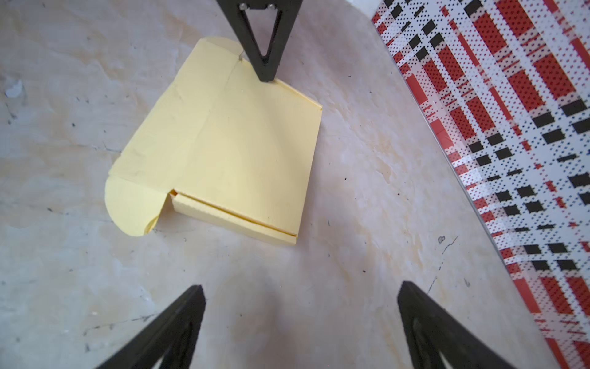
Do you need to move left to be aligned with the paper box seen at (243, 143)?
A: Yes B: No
A
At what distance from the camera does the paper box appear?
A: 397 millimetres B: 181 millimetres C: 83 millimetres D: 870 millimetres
B
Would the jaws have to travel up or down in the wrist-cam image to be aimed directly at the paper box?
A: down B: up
B
